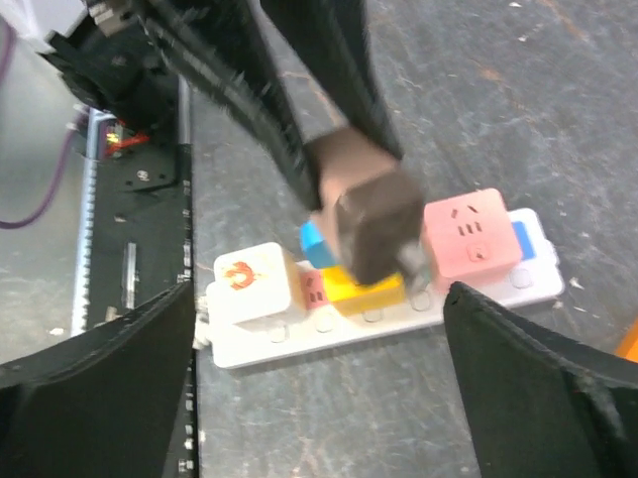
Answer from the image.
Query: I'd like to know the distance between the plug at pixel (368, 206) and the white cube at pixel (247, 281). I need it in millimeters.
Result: 220 millimetres
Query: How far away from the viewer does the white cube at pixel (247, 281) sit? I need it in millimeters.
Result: 336 millimetres
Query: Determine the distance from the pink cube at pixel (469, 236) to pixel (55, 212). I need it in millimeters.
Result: 453 millimetres
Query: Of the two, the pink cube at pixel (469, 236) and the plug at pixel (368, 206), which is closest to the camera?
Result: the plug
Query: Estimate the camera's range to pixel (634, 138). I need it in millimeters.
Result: 404 millimetres
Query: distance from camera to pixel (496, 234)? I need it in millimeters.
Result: 311 millimetres
